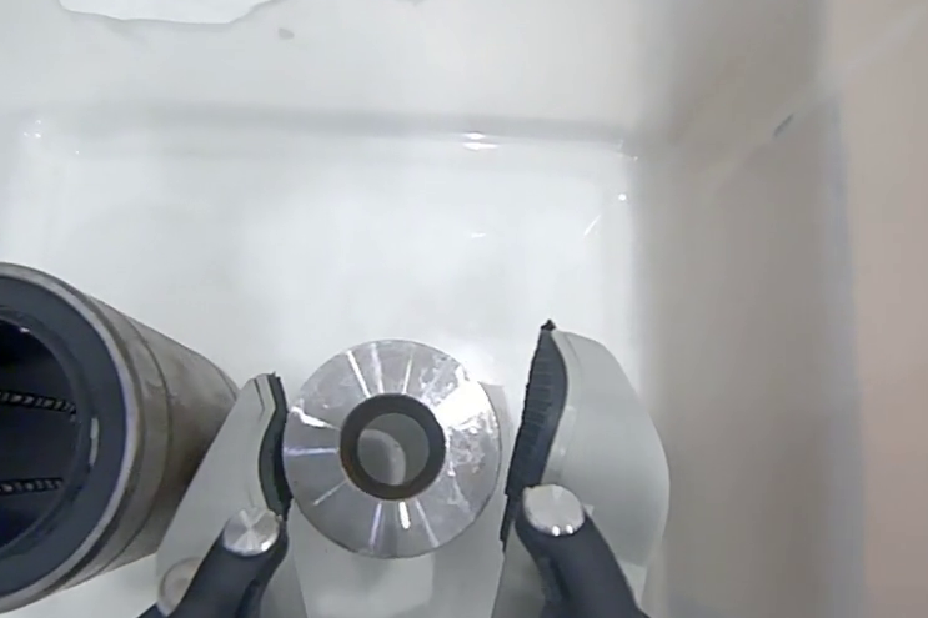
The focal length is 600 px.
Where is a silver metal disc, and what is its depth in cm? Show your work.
Location: (392, 437)
Opposite edges: (392, 340), (392, 557)
Span in pixels = 557 − 340 = 217 px
Physical span ≈ 3.8 cm
Depth = focal length × physical span / span in pixels = 600 × 3.8 / 217 = 10.5 cm
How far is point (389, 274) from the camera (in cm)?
16.1
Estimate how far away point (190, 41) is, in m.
0.135
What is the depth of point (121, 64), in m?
0.143
